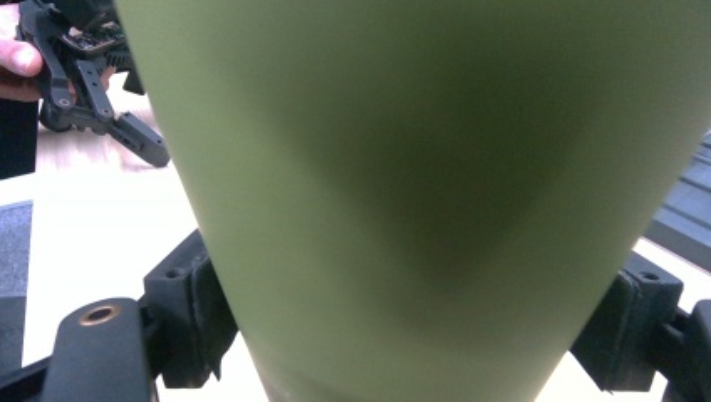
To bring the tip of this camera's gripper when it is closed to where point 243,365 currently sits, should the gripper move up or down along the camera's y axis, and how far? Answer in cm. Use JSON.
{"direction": "down", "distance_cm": 6.3}

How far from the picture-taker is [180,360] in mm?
69

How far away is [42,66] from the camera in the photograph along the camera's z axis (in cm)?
23.3

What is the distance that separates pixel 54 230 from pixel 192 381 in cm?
21.5

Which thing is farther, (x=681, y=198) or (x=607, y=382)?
(x=681, y=198)

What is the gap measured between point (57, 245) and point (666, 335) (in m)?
0.272

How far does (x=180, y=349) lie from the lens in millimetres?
68

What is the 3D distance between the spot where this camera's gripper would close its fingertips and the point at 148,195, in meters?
0.201

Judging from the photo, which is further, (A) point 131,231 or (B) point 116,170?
(B) point 116,170

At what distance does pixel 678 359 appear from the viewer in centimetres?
6.3

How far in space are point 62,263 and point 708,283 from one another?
0.335 meters

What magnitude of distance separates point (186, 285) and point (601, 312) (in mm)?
80

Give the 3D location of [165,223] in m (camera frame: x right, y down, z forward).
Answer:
(-0.117, 0.014, 0.225)

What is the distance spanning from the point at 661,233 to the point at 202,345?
9.16 inches

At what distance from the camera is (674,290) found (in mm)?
65

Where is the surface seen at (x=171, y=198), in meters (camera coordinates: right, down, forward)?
(-0.123, -0.001, 0.244)

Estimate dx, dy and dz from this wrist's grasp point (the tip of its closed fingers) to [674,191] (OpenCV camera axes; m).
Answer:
(0.171, -0.012, 0.091)

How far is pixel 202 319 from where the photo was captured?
6.9cm

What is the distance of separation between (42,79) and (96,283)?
14.9 cm

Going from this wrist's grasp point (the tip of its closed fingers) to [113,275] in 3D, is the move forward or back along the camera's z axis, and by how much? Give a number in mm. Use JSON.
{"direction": "forward", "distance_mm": 80}

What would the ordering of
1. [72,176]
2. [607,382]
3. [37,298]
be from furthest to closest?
[72,176] > [37,298] > [607,382]

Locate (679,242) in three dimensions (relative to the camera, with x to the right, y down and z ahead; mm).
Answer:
(170, 22, 190)

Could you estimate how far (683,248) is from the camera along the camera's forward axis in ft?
0.621

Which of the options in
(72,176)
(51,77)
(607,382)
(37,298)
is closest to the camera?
(607,382)

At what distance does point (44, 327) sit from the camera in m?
0.169

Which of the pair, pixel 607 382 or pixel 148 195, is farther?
pixel 148 195

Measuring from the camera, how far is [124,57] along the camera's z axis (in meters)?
0.281
